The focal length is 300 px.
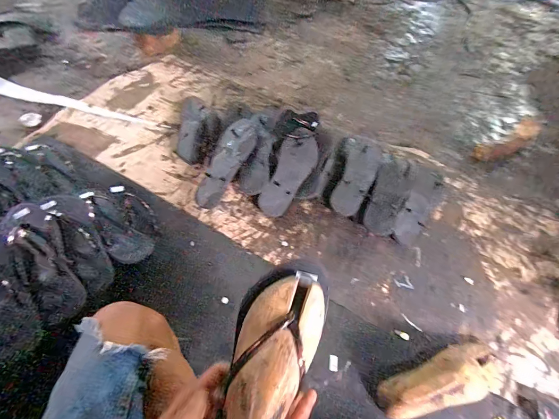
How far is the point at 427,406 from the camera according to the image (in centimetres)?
46.4

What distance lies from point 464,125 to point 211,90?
83.1cm

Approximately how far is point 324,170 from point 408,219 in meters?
0.23

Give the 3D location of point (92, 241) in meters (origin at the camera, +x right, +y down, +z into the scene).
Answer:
(-0.350, 0.060, 0.555)

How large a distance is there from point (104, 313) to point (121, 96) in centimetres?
73.0

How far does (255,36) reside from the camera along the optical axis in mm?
1171

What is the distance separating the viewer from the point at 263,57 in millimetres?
1107

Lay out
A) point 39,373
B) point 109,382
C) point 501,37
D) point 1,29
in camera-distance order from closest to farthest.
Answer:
point 109,382
point 39,373
point 1,29
point 501,37

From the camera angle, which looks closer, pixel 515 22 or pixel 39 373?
pixel 39 373

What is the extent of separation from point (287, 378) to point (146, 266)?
1.303 feet

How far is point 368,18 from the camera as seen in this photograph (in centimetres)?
130.1

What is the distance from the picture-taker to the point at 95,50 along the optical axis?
1.05 m

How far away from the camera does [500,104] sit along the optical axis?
1043mm

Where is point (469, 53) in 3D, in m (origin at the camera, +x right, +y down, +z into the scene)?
(0.742, -0.605, 1.156)

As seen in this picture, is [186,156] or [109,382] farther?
[186,156]

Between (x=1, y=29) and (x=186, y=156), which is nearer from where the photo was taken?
(x=186, y=156)

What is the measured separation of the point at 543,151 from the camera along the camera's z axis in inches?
32.36

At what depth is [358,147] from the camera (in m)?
0.78

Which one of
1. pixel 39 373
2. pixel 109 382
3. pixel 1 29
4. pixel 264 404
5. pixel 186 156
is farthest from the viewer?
pixel 1 29

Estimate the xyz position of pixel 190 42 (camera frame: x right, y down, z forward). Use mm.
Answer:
(-324, -608, 1080)

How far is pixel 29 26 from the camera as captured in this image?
103.6cm

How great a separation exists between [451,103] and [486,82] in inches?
8.10

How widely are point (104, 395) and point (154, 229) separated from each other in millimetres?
319
